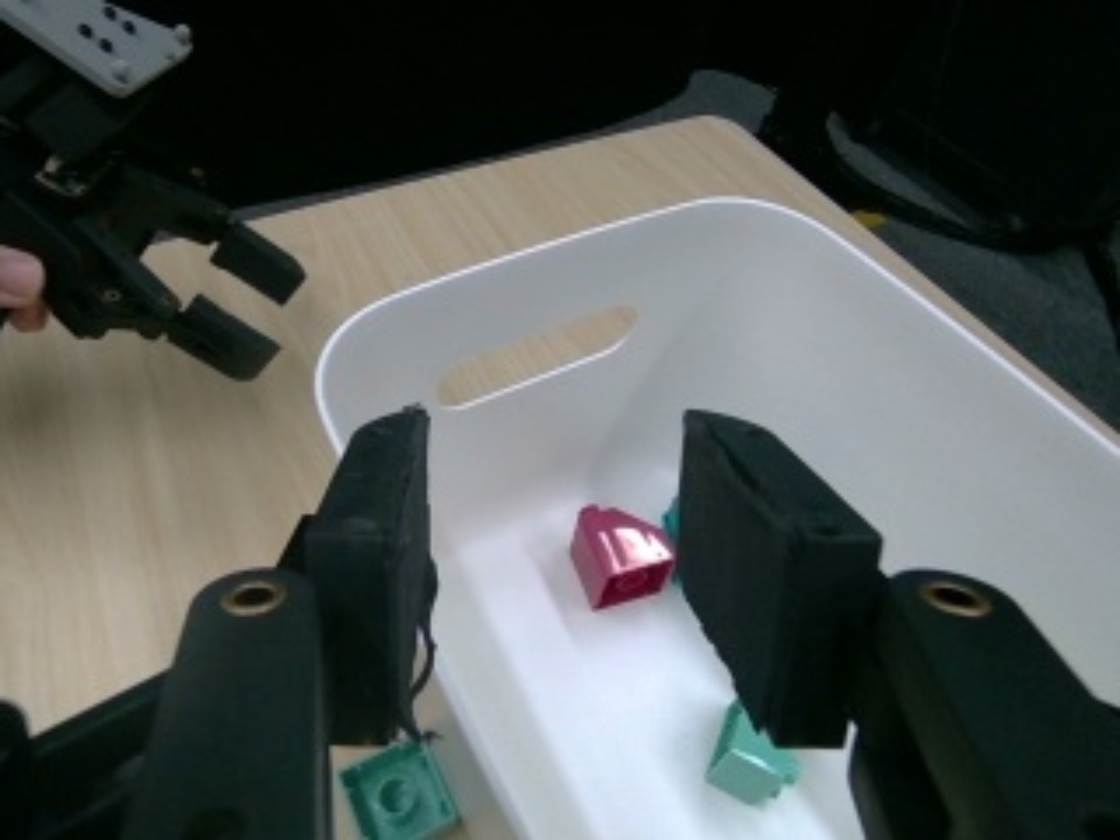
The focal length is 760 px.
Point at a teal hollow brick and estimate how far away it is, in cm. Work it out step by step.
Location: (750, 771)
Endpoints: (719, 738), (776, 795)
Span in the image = sqrt((776 - 719)**2 + (795 - 738)**2) = 81 px
Actual span ~ 2.8 cm
Distance = focal length * actual span / span in the image = 760 * 2.8 / 81 = 26.3 cm
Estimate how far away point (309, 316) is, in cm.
42.7
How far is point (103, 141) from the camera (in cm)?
27.1
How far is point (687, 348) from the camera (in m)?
0.308
